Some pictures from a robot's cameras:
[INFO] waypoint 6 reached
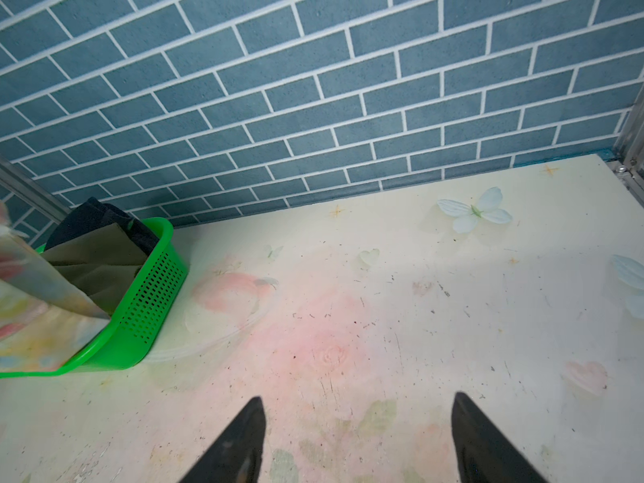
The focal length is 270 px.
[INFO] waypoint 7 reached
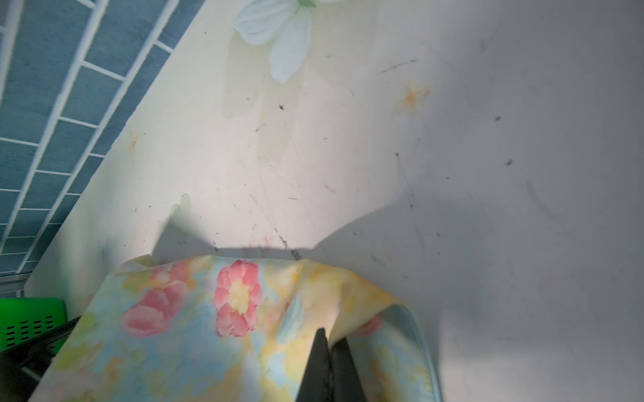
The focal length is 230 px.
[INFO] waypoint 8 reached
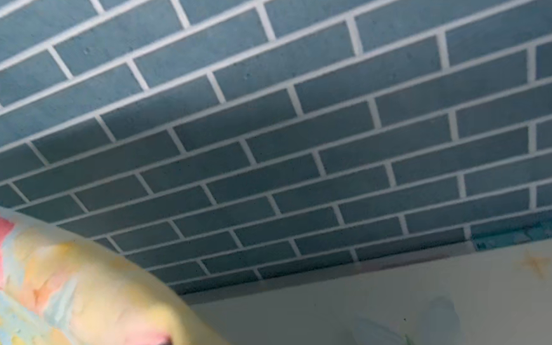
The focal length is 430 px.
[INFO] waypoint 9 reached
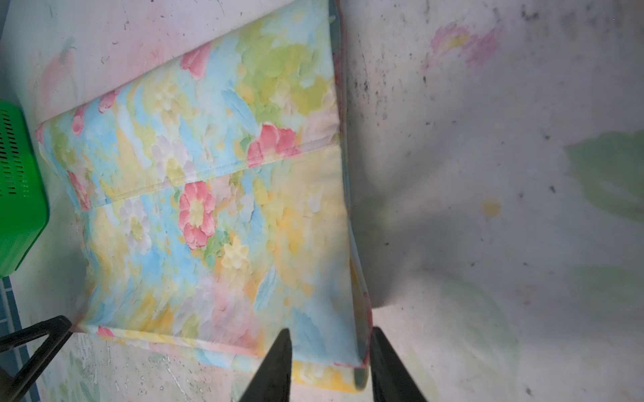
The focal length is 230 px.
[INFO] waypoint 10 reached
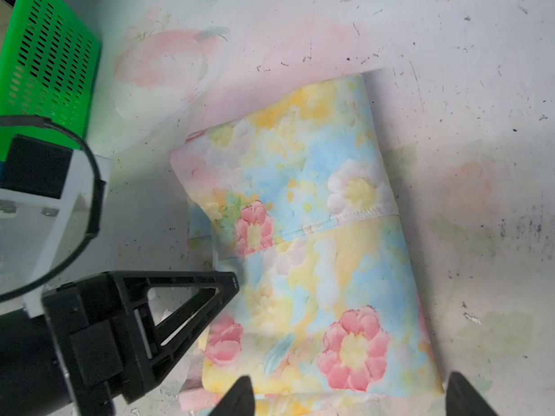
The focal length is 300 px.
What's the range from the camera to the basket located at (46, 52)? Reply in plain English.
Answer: Looking through the camera, the basket located at (46, 52) is about 0.413 m away.
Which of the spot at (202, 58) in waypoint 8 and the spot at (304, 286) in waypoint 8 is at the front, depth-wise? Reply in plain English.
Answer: Between the spot at (202, 58) in waypoint 8 and the spot at (304, 286) in waypoint 8, the one more in the foreground is the spot at (202, 58) in waypoint 8.
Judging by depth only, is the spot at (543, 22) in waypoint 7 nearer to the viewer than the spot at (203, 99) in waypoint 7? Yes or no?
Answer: yes
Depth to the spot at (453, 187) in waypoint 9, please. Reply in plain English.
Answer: Measured from the camera, the spot at (453, 187) in waypoint 9 is 0.107 m away.
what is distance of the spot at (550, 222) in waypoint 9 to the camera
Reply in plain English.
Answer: From where the picture was taken, the spot at (550, 222) in waypoint 9 is about 0.093 m away.
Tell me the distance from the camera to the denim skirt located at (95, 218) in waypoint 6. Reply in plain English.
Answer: The distance from the camera to the denim skirt located at (95, 218) in waypoint 6 is 0.539 m.
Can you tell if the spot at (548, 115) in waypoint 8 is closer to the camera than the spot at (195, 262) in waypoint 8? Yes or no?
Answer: yes
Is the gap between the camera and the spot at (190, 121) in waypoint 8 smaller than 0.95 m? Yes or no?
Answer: yes
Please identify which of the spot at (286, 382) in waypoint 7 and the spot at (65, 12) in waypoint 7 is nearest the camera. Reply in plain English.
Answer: Comparing the spot at (286, 382) in waypoint 7 with the spot at (65, 12) in waypoint 7, the nearer to the camera is the spot at (286, 382) in waypoint 7.
